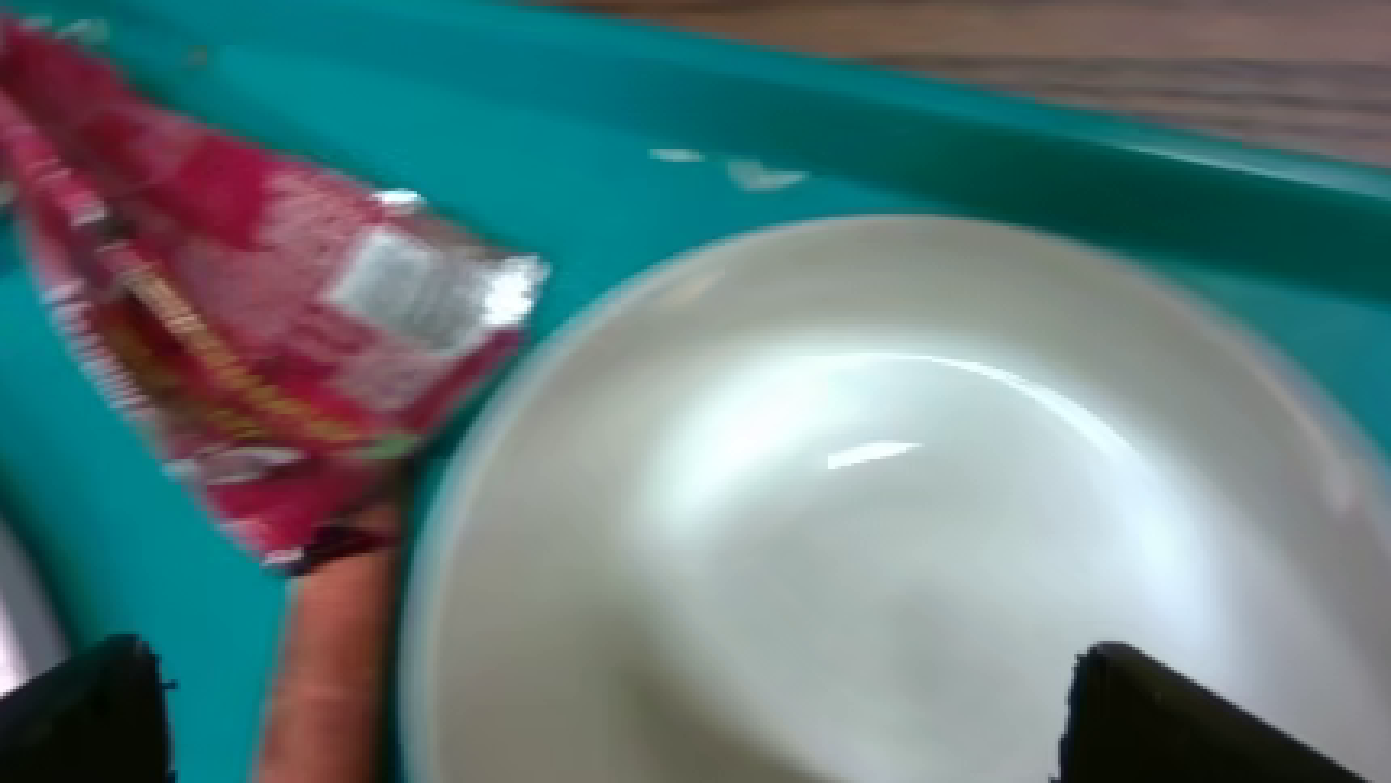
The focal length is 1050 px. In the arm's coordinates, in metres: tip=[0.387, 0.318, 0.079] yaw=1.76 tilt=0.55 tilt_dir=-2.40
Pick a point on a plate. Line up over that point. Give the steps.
Plate: at (897, 457)
Spot straight below the gripper: (766, 543)
Error right in the image ≈ 0.021 m
Error up in the image ≈ 0.015 m
Image right, in the arm's axes = (cos(yaw), sin(yaw)) = (cos(1.76), sin(1.76)) = (-0.188, 0.982)
Image up, in the arm's axes = (-sin(yaw), cos(yaw)) = (-0.982, -0.188)
Move = error right × image right + error up × image up = 0.021 × (-0.188, 0.982) + 0.015 × (-0.982, -0.188) = (-0.019, 0.018) m
New position = tip + move = (0.387, 0.318) + (-0.019, 0.018) = (0.368, 0.336) m
Distance to move = √((-0.019)² + 0.018²) = 0.026 m
Lined up before the move (within 0.02 m)? 0.026 ≥ 0.02, so no
